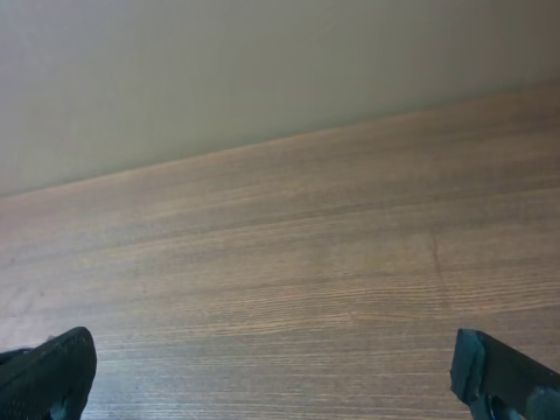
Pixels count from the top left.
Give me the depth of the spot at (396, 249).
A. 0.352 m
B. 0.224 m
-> A
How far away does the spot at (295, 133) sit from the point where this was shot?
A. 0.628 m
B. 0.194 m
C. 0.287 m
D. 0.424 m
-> A
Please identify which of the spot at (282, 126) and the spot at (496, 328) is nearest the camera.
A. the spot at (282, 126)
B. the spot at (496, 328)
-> B
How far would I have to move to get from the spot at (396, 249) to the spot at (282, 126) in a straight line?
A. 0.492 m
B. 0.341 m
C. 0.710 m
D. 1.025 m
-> B
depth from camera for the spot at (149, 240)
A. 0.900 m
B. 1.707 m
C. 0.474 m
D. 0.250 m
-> C
